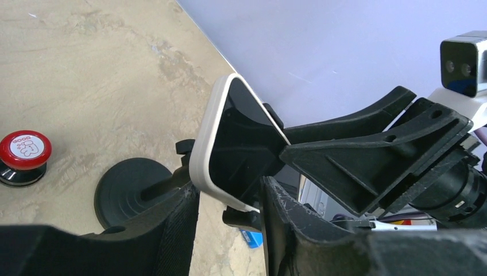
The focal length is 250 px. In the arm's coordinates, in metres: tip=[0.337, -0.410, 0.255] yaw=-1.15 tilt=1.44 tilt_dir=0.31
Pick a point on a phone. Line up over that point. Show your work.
Phone: pixel (240, 143)
Spot straight below the gripper: (234, 182)
Gap right in the image ≈ -0.004 m
Gap up in the image ≈ 0.021 m
Image right, in the arm's axes = (cos(yaw), sin(yaw)) = (cos(-1.15), sin(-1.15)) = (0.408, -0.913)
Image up, in the arm's axes = (-sin(yaw), cos(yaw)) = (0.913, 0.408)
Move = gap right * image right + gap up * image up = -0.004 * (0.408, -0.913) + 0.021 * (0.913, 0.408) = (0.018, 0.012) m
Goal = tip + move = (0.337, -0.410) + (0.018, 0.012) = (0.355, -0.398) m
Distance to move = sqrt(0.018^2 + 0.012^2) = 0.022 m
Lined up to begin with (within 0.02 m)? 0.022 >= 0.02, so no
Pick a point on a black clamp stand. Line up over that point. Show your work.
Black clamp stand: pixel (137, 183)
Spot straight below the gripper: (234, 182)
Gap right in the image ≈ 0.005 m, ignoring height (the point only appears left of the landing spot because of the viewpoint)
Gap up in the image ≈ 0.071 m
Image right, in the arm's axes = (cos(yaw), sin(yaw)) = (cos(-1.15), sin(-1.15)) = (0.408, -0.913)
Image up, in the arm's axes = (-sin(yaw), cos(yaw)) = (0.913, 0.408)
Move = gap right * image right + gap up * image up = 0.005 * (0.408, -0.913) + 0.071 * (0.913, 0.408) = (0.067, 0.024) m
Goal = tip + move = (0.337, -0.410) + (0.067, 0.024) = (0.404, -0.386) m
Distance to move = sqrt(0.067^2 + 0.024^2) = 0.071 m
Lined up to begin with (within 0.02 m)? 0.071 >= 0.02, so no
